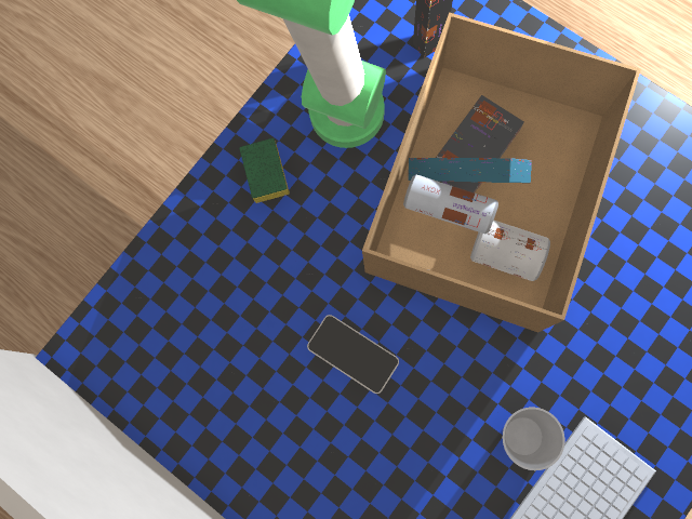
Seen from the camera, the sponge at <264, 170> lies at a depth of 119 cm.
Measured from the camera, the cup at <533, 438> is 110 cm away.
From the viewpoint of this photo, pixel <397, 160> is 103 cm away.
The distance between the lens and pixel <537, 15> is 125 cm.
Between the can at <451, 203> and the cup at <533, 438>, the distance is 40 cm.
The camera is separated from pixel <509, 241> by 109 cm.
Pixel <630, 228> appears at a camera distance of 117 cm.
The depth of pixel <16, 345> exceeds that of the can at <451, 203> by 87 cm.
